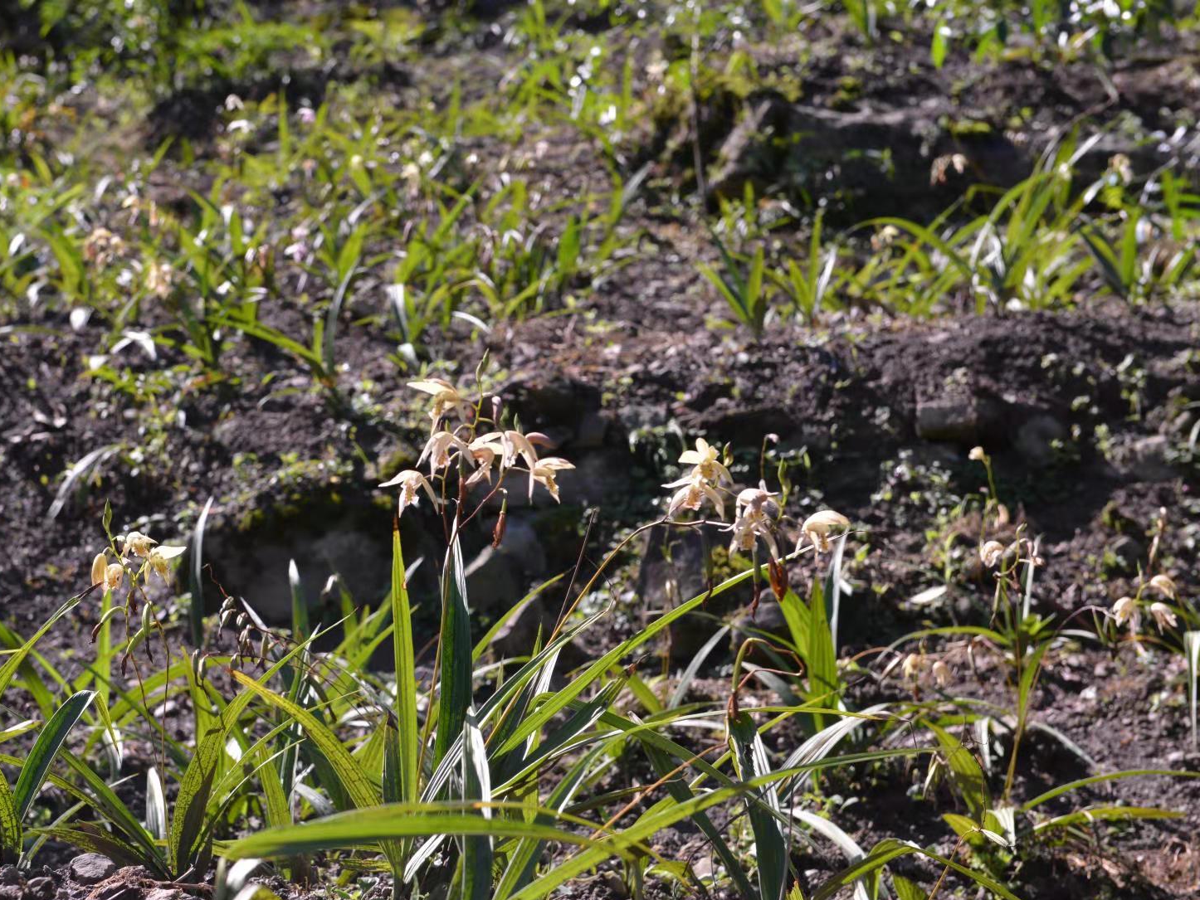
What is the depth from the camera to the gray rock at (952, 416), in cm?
415.3
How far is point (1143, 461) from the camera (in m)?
4.101
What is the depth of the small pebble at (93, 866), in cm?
352.1
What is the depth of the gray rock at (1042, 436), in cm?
418.7
